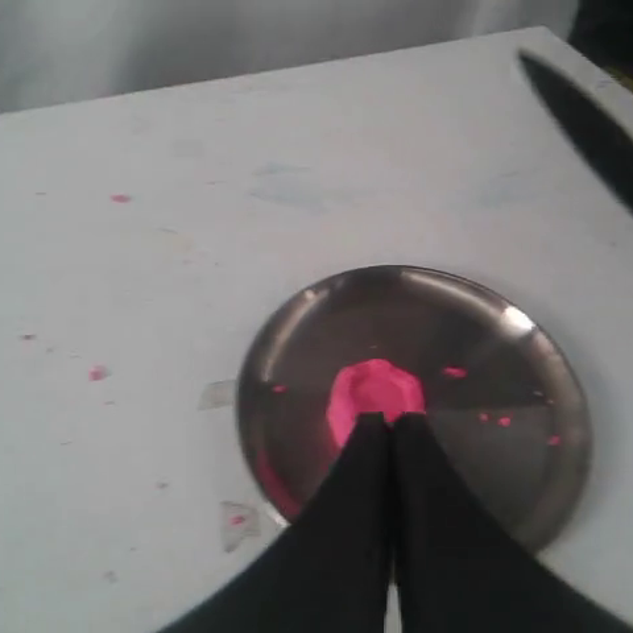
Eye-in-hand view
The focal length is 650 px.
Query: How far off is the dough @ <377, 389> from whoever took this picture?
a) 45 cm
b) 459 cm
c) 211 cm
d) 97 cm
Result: a)
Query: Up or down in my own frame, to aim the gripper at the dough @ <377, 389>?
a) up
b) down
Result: b)
